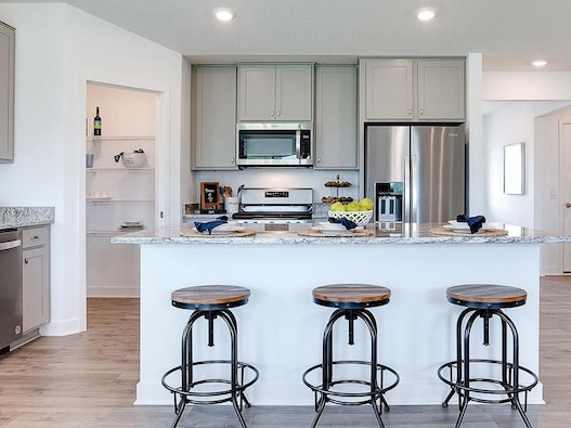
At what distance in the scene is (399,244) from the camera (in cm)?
242

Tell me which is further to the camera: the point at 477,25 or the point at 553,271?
the point at 553,271

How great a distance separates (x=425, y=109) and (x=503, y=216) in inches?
155

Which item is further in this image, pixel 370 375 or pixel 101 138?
pixel 101 138

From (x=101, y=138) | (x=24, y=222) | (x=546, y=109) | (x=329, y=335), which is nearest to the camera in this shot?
(x=329, y=335)

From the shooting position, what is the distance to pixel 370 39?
4.26m

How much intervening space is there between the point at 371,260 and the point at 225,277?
74 cm

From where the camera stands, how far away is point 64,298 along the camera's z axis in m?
3.70

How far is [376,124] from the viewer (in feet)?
15.7

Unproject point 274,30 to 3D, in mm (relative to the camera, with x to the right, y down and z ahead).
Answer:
(-91, -1513, 4058)

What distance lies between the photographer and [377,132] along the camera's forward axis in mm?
4632

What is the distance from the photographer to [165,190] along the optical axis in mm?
4478

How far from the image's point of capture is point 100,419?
2.28 metres

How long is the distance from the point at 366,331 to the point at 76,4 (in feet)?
10.3

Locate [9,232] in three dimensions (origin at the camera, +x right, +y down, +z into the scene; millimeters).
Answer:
(-1807, 120, 3149)

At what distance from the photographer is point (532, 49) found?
4.50 m

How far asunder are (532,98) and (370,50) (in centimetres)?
213

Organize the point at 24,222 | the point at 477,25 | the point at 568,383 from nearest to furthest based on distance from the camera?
1. the point at 568,383
2. the point at 24,222
3. the point at 477,25

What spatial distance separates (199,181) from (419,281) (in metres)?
3.28

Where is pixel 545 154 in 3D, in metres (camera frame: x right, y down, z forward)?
(3.49, -0.80, 6.73)

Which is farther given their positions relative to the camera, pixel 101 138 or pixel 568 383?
pixel 101 138

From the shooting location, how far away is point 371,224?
3.03 m

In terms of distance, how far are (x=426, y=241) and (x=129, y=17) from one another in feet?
9.67
